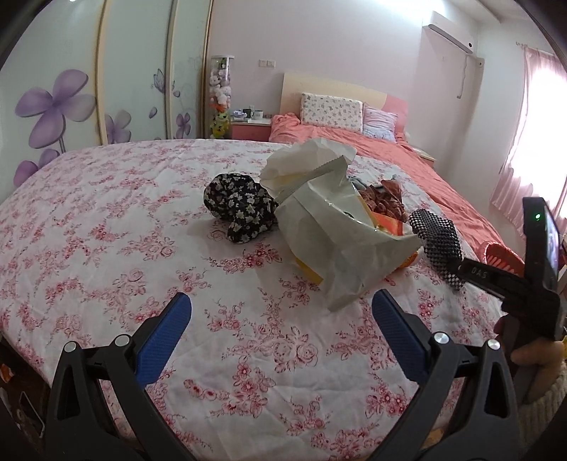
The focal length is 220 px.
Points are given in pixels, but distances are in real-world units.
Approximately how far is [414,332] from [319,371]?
0.302 ft

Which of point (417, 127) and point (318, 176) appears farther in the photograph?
point (417, 127)

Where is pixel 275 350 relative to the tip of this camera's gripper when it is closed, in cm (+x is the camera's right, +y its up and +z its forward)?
(-0.5, -5.2, 1.3)

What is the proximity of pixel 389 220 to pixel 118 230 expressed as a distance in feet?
1.079

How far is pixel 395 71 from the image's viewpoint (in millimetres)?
1798

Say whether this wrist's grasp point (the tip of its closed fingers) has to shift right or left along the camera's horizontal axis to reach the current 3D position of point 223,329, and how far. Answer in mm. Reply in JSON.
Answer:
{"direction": "left", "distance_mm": 44}

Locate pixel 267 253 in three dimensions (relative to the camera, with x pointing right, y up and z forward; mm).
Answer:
(-16, -22, 219)

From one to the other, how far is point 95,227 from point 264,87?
2.390 m

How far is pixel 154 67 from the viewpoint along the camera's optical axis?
100.9cm

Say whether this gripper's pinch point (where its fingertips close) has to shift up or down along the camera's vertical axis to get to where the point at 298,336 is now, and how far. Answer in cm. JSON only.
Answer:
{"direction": "down", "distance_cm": 4.5}

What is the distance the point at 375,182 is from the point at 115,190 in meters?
0.482

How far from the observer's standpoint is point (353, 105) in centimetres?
194.3

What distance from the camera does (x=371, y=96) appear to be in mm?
1969

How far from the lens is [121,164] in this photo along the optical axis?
36.6 centimetres

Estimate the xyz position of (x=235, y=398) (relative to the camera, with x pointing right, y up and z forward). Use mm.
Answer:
(-31, -109, 110)

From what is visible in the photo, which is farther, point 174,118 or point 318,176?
point 174,118

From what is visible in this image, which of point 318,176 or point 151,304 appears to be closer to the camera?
point 151,304

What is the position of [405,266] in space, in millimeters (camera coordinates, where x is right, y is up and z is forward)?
(136, -39, 213)

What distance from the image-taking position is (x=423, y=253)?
0.825ft

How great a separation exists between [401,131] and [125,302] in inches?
111.99

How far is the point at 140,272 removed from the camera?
0.576 ft

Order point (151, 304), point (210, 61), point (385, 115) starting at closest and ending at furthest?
point (151, 304) < point (210, 61) < point (385, 115)

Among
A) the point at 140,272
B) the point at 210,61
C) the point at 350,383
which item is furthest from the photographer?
the point at 210,61

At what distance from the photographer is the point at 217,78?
5.787 feet

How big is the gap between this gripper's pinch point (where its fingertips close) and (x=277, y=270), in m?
0.074

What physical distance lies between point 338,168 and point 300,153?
0.146ft

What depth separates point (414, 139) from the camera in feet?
7.604
